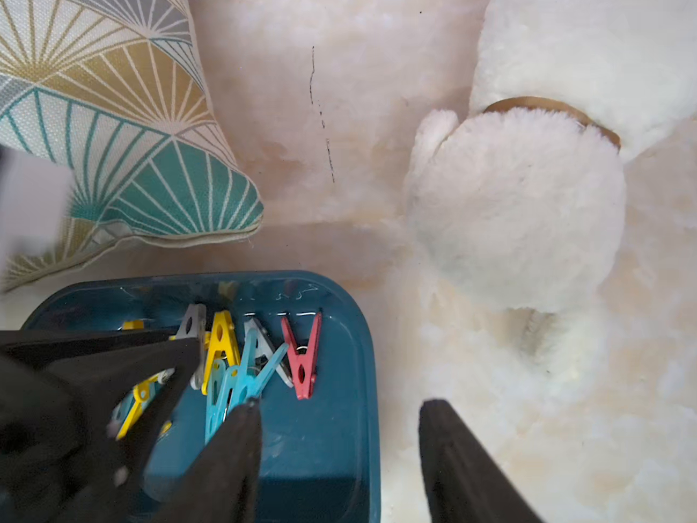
Tell me how much farther the gripper must advance to line up with the teal clothespin near x=241, y=386. Round it.
Answer: 0.12 m
gripper to the teal clothespin near x=241, y=386: go left or go right?
Answer: Left
What is the remaining forward travel for the fingers to reach the grey clothespin near x=265, y=350? Round it.
Answer: 0.14 m
Advance the TCP 0.08 m along its approach direction: would it remain short of the white plush toy near x=616, y=30?
Answer: Yes
